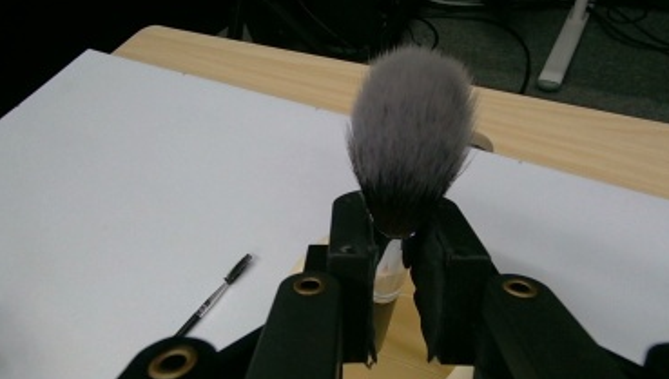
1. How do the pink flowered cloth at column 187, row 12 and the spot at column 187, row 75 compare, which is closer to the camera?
no pink flowered cloth in this image
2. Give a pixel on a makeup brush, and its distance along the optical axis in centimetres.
column 412, row 135, 7.5 cm
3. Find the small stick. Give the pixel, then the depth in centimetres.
column 214, row 298, 29.8 cm
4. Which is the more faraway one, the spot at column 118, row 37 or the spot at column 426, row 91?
spot at column 118, row 37
